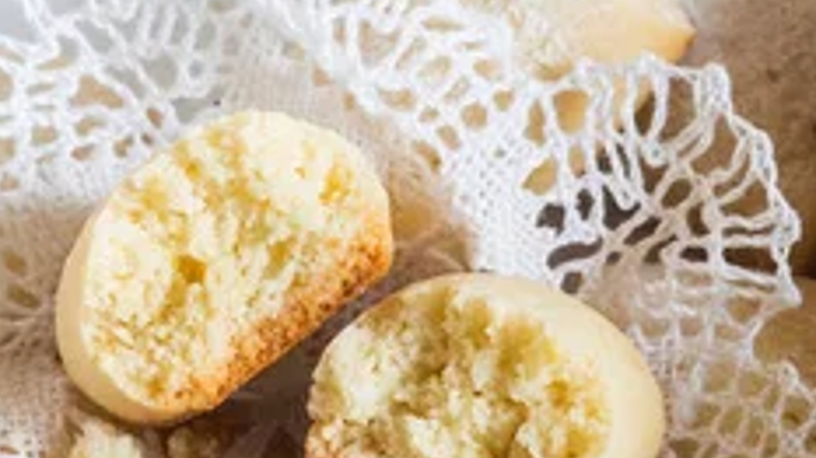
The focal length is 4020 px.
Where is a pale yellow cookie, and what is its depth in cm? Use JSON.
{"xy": [488, 414], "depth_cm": 43.2}
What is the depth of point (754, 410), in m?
0.450
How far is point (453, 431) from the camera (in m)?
0.433
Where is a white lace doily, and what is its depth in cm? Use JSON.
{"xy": [460, 201], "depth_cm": 45.6}
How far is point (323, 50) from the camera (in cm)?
45.8
